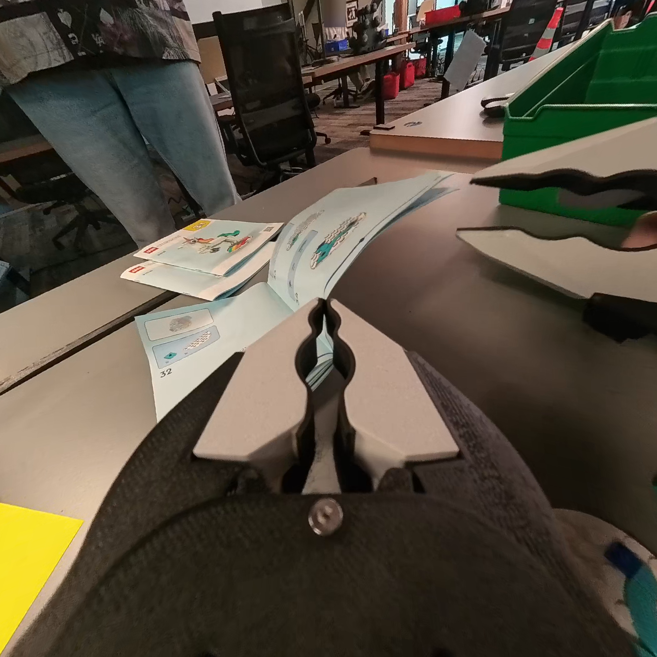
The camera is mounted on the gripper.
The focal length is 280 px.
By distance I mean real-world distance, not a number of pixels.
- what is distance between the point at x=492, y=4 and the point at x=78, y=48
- 446.6 centimetres
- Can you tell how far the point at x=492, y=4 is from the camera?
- 298.7 centimetres
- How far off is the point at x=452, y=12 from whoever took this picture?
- 311.6 centimetres
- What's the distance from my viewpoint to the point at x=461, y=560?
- 4.5 centimetres
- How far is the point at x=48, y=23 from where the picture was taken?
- 50.6 centimetres
